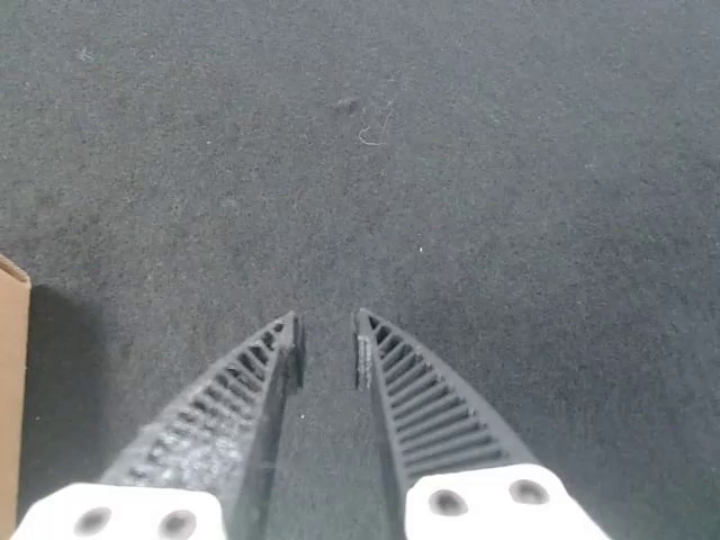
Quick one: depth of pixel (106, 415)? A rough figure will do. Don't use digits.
Eighteen centimetres.
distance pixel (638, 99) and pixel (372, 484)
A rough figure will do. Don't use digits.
Nineteen centimetres.
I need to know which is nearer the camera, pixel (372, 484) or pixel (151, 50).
Pixel (372, 484).
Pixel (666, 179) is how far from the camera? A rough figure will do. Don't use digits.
Twenty centimetres.
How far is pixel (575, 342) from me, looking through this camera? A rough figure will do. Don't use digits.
Eighteen centimetres.
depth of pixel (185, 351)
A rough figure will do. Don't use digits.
Eighteen centimetres.
